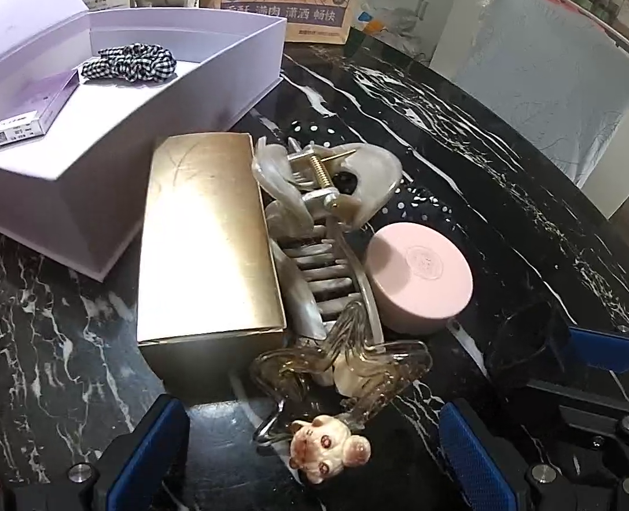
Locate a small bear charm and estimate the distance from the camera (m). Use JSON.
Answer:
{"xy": [331, 445], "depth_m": 0.086}

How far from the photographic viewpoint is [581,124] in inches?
23.84

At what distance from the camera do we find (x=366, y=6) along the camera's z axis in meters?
1.694

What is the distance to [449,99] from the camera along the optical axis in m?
0.323

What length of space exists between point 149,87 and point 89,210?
6.90 inches

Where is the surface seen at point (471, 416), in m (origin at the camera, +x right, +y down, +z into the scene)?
(0.048, 0.047, 0.091)

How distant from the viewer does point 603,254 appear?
0.226 m

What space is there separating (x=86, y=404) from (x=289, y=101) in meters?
0.237

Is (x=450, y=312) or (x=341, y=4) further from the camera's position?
(x=341, y=4)

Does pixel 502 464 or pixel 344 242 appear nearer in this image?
pixel 502 464

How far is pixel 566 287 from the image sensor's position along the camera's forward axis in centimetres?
19.0

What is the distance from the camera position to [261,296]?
106 mm

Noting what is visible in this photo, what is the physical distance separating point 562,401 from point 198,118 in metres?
0.211

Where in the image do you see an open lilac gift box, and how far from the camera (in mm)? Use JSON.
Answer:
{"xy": [39, 176], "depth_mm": 94}

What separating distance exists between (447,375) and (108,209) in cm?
16.1

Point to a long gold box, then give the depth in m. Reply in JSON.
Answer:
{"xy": [206, 245], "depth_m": 0.113}

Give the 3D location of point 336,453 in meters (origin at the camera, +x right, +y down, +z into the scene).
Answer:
(0.006, 0.053, 0.085)

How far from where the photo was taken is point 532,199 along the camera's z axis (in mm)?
241

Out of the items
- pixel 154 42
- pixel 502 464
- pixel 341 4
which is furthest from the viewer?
pixel 341 4

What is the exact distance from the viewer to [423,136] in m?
0.257
